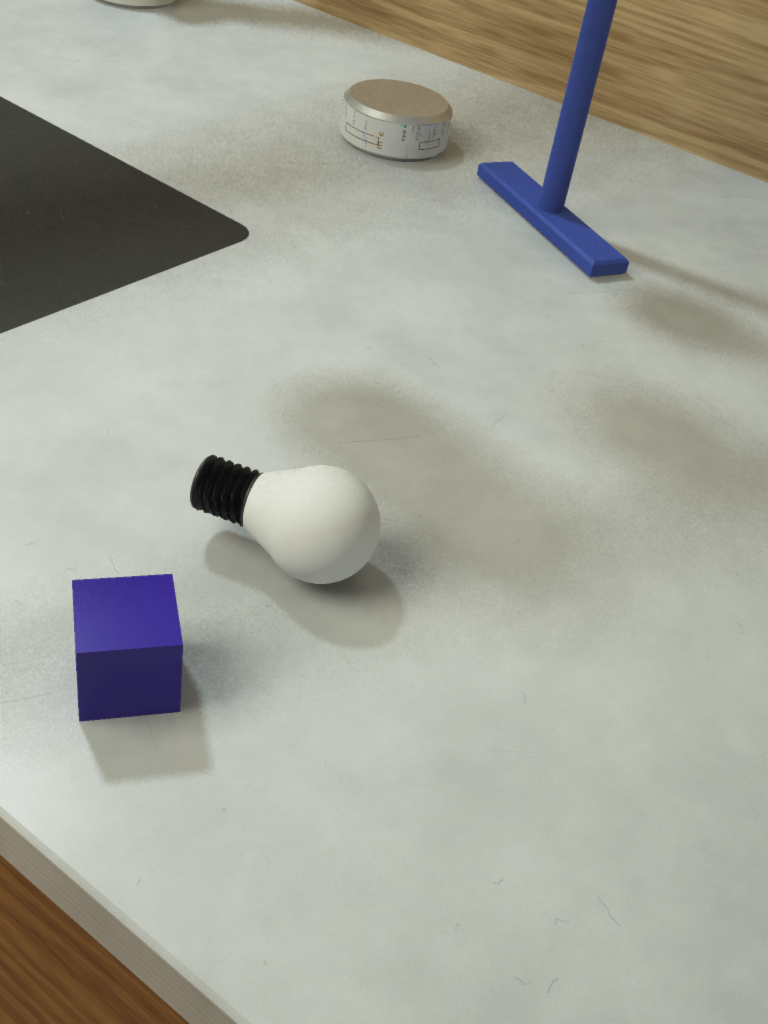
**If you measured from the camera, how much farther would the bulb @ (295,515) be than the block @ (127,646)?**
around 6.0 cm

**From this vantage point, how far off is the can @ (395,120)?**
around 83.7 cm

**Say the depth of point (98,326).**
around 62.3 cm

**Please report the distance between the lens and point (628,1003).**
around 36.1 cm

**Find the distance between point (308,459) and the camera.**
around 55.7 cm

